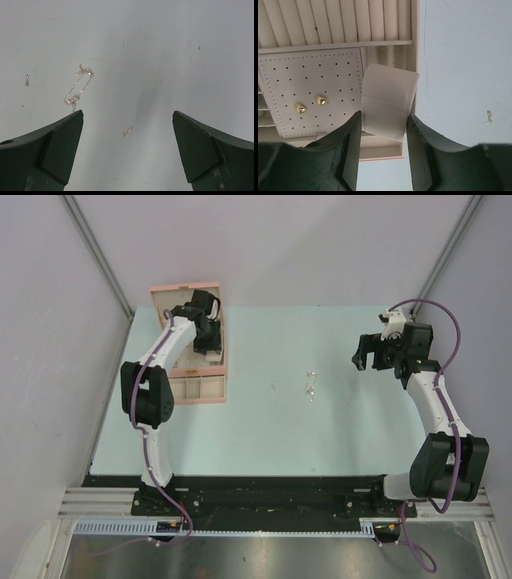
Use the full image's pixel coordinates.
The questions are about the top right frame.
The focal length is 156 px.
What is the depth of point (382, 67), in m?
0.142
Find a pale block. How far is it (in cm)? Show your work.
Position in the image: (387, 104)
Edge pixels: (376, 135), (393, 67)
Apparent size = sqrt((393 - 376)^2 + (135 - 67)^2) = 70 px
Real size ≈ 6.7 cm
Distance = focal length * real size / apparent size = 156 * 6.7 / 70 = 14.9 cm
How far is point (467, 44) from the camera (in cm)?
22.8
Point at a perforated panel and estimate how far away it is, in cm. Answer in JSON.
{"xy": [309, 79], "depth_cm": 16.0}
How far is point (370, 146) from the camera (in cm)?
28.7
